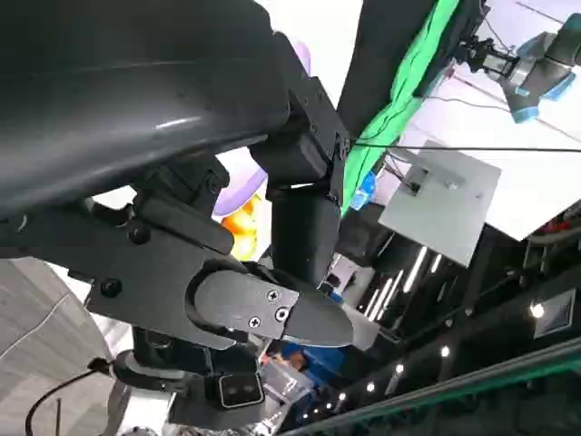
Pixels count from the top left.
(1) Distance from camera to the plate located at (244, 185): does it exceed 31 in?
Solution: No.
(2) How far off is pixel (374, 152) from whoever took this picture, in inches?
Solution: Pixel (374, 152) sits about 35.0 in away.
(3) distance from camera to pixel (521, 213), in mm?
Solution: Roughly 1756 mm from the viewpoint.
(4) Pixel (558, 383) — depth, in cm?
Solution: That's 202.9 cm.
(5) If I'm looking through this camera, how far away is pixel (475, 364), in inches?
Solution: Looks like 125.0 in.
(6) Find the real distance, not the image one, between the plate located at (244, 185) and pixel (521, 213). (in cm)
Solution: My estimate is 176.9 cm.
